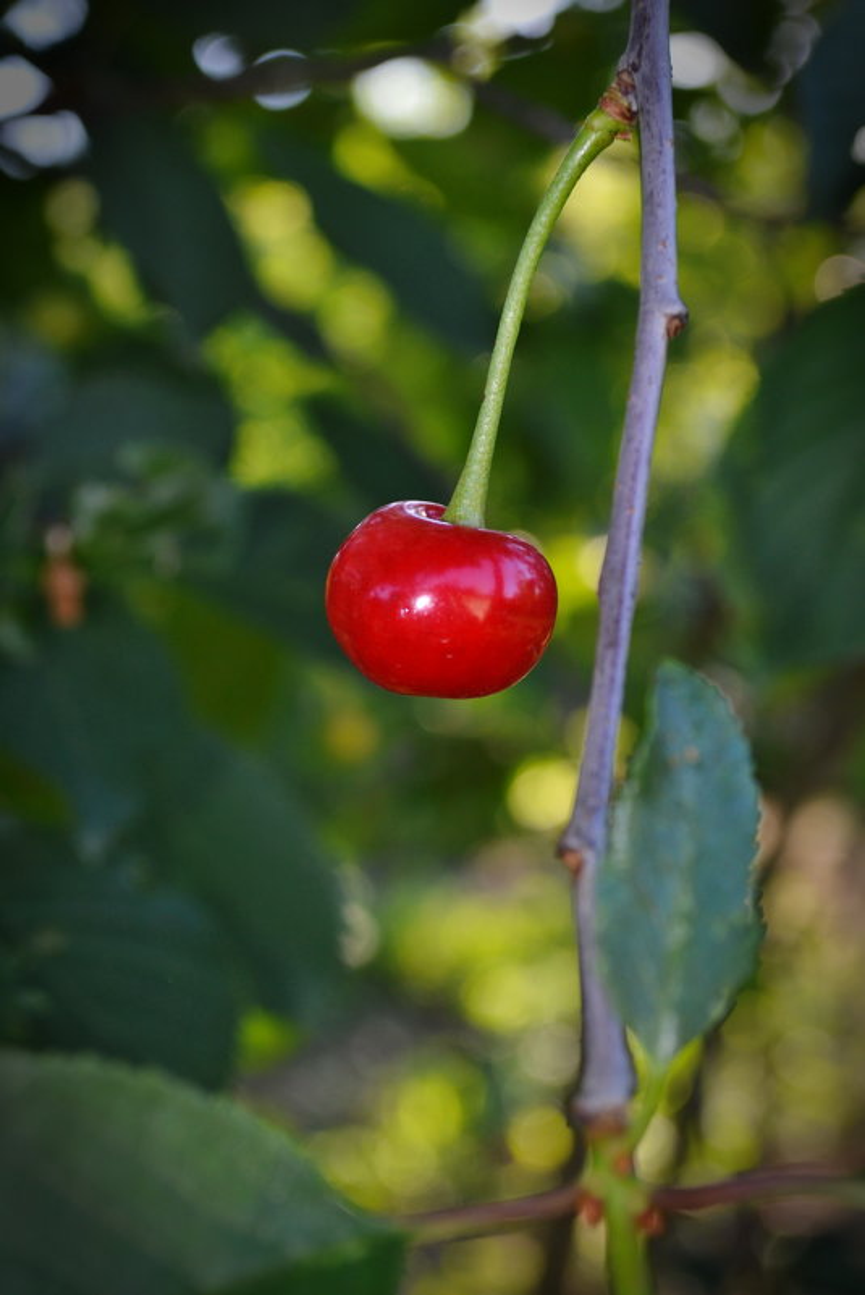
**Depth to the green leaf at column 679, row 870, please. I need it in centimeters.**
17.5

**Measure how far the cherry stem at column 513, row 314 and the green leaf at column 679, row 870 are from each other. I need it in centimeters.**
5.3

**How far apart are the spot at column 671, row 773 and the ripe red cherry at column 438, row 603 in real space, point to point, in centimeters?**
2.7

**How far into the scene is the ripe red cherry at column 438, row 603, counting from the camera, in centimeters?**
17.0

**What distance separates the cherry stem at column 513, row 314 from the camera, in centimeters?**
15.7

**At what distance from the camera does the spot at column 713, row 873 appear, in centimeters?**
17.5

